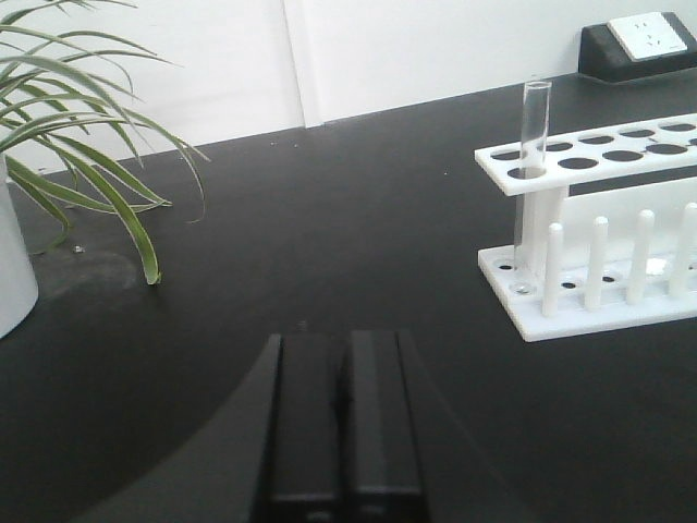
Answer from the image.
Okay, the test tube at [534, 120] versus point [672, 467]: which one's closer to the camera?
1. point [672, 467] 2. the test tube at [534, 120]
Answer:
1
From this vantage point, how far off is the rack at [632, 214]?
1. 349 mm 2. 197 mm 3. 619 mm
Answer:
1
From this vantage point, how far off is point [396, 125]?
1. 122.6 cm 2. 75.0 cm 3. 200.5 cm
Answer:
2
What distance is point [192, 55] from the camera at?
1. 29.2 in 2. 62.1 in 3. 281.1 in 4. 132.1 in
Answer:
1
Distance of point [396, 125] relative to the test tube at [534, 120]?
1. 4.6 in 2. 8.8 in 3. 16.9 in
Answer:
3
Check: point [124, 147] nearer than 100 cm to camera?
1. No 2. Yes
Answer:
2
